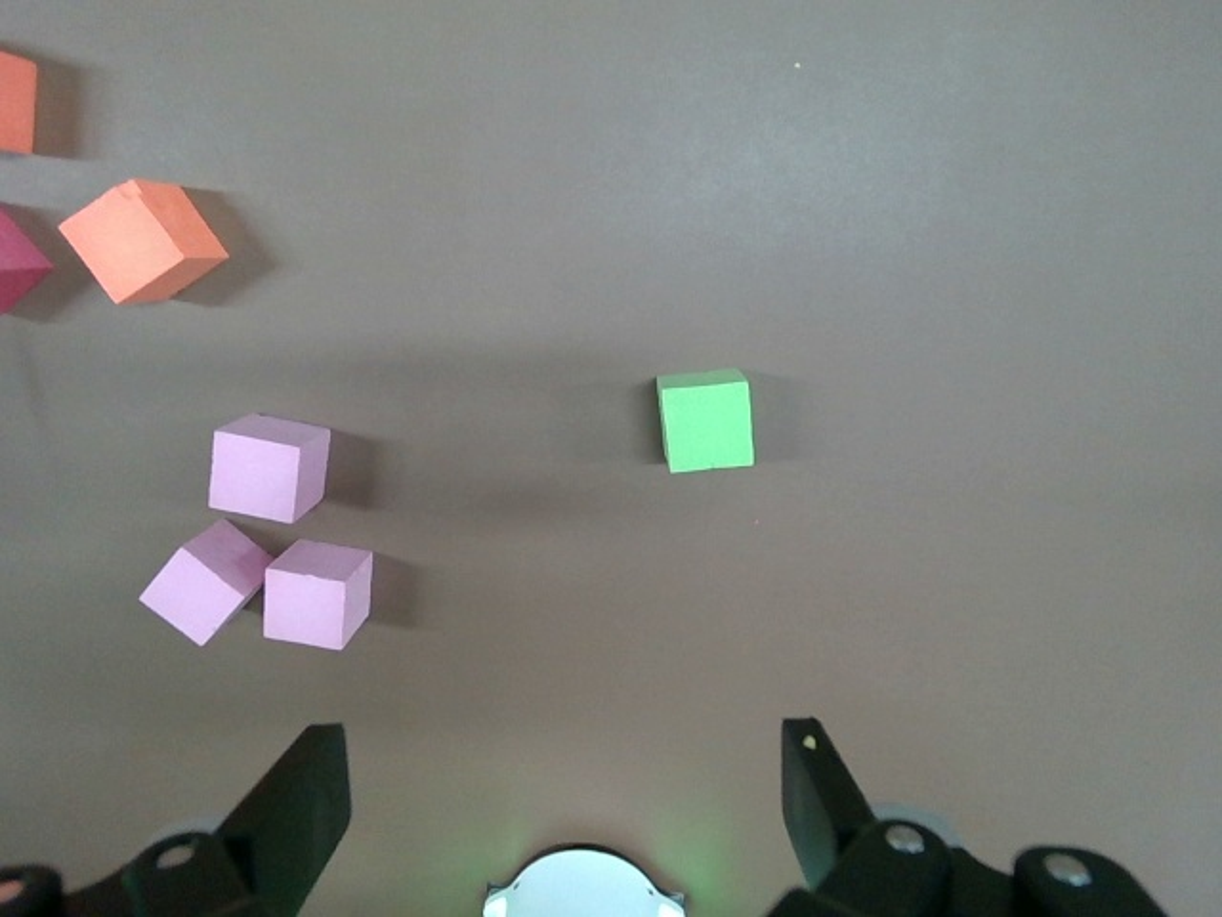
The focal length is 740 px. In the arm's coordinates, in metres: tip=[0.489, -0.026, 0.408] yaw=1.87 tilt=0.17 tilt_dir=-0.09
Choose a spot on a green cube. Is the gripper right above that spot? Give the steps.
Green cube: pixel (707, 405)
Going straight down, the gripper lands at: (630, 393)
Error right in the image ≈ 0.054 m
Error up in the image ≈ 0.002 m
Image right, in the arm's axes = (cos(yaw), sin(yaw)) = (cos(1.87), sin(1.87)) = (-0.295, 0.956)
Image up, in the arm's axes = (-sin(yaw), cos(yaw)) = (-0.956, -0.295)
Move = error right * image right + error up * image up = 0.054 * (-0.295, 0.956) + 0.002 * (-0.956, -0.295) = (-0.018, 0.051) m
Target = tip + move = (0.489, -0.026) + (-0.018, 0.051) = (0.471, 0.025) m
Distance to move = sqrt((-0.018)^2 + 0.051^2) = 0.054 m
Lined up (within 0.02 m)? 0.054 >= 0.02, so no
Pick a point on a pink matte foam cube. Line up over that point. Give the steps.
Pink matte foam cube: pixel (270, 459)
Going straight down, the gripper lands at: (630, 393)
Error right in the image ≈ -0.256 m
Error up in the image ≈ -0.036 m
Image right, in the arm's axes = (cos(yaw), sin(yaw)) = (cos(1.87), sin(1.87)) = (-0.295, 0.956)
Image up, in the arm's axes = (-sin(yaw), cos(yaw)) = (-0.956, -0.295)
Move = error right * image right + error up * image up = -0.256 * (-0.295, 0.956) + (-0.036) * (-0.956, -0.295) = (0.110, -0.234) m
Target = tip + move = (0.489, -0.026) + (0.110, -0.234) = (0.599, -0.260) m
Distance to move = sqrt(0.110^2 + (-0.234)^2) = 0.259 m
Lined up before moving (within 0.02 m)? 0.259 >= 0.02, so no
